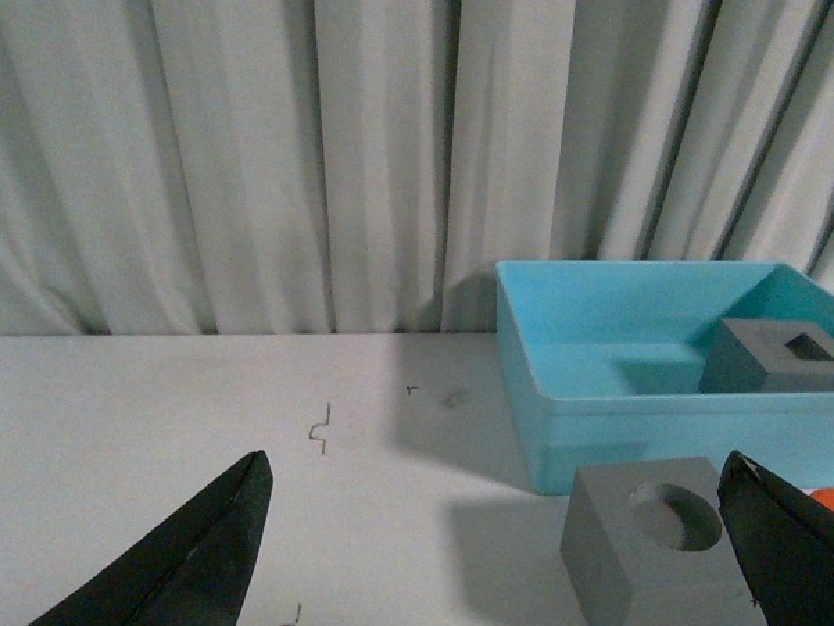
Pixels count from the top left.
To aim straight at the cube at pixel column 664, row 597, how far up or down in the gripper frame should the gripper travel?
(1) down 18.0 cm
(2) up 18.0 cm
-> 1
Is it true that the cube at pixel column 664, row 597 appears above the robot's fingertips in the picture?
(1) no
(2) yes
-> 1
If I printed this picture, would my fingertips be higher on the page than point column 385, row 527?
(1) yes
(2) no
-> 1
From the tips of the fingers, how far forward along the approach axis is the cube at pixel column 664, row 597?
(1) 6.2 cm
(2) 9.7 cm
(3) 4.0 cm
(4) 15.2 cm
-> 2
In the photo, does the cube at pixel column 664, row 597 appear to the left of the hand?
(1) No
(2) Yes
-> 1
